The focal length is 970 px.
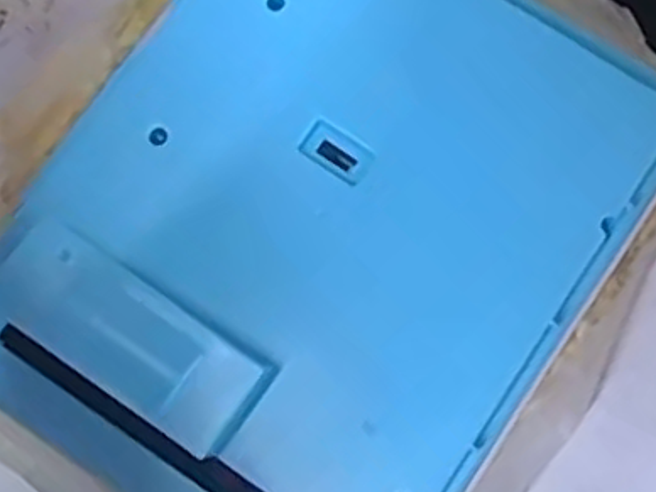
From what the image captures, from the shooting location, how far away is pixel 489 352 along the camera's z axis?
22.7 cm

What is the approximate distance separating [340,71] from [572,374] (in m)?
0.096

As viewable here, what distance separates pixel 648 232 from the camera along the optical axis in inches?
9.72

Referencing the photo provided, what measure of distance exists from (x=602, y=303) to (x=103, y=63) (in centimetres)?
14.5

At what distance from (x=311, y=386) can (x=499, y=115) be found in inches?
3.13

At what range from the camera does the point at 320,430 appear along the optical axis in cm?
22.6

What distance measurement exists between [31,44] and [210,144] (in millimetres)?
103

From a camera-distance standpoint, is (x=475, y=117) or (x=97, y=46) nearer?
(x=475, y=117)

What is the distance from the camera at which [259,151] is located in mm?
236

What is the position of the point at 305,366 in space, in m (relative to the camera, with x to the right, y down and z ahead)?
(-0.005, 0.028, 0.228)

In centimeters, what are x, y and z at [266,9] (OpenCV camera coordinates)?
(-1.5, -5.9, 24.2)

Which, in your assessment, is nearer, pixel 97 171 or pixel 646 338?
pixel 97 171

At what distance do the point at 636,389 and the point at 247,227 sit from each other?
0.412 ft

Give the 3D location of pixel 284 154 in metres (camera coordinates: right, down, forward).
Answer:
(-0.010, -0.022, 0.236)

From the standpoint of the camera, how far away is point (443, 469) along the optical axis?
22.4 cm

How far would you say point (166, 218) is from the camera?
23.3 cm

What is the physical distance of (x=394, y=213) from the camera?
233 mm

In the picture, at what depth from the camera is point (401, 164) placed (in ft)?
0.767

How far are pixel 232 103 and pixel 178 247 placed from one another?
38 millimetres

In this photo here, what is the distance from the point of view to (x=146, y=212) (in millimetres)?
233
